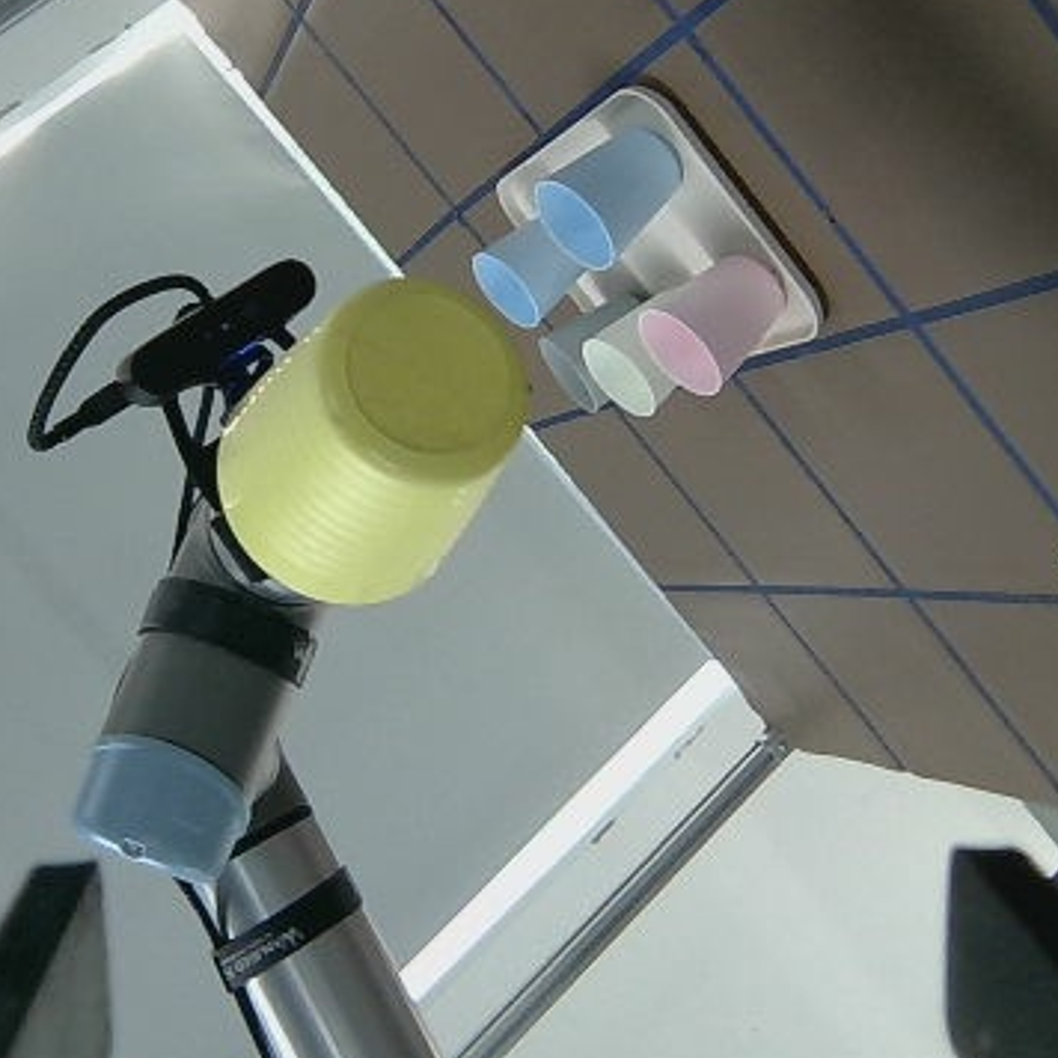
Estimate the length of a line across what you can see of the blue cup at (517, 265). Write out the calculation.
True size ≈ 7.0 cm
Edges: (495, 241), (553, 305)
Apparent size = √((553 - 495)² + (305 - 241)²) = 86 px
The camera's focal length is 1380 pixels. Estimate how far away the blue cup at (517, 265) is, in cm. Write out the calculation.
Depth = focal length · true size / apparent size = 1380 · 7.0 / 86 = 112.3 cm
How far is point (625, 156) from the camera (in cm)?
96.2
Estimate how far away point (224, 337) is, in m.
0.58
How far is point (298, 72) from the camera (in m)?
1.40
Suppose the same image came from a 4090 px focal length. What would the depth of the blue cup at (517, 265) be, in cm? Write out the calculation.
Depth = focal length · true size / apparent size = 4090 · 7.0 / 86 = 332.9 cm
